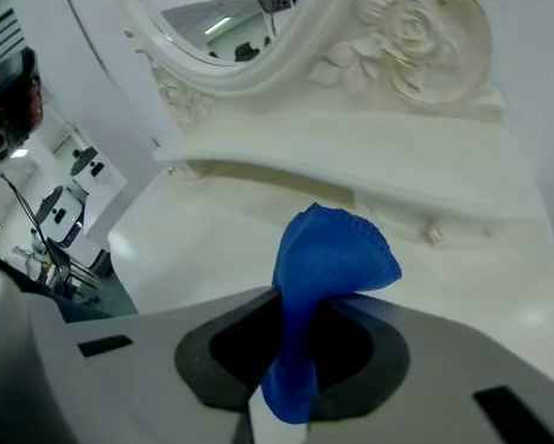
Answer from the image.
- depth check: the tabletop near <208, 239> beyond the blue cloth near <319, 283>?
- Yes.
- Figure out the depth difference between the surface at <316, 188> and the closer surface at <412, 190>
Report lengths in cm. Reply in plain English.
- Along the optical axis, the surface at <316, 188> is offset behind the surface at <412, 190> by 16.1cm.
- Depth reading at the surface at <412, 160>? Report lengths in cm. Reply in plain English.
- The z-distance from the camera to the surface at <412, 160> is 13.1cm.
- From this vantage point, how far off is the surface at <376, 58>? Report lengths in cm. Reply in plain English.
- The z-distance from the camera to the surface at <376, 58> is 13.4cm.
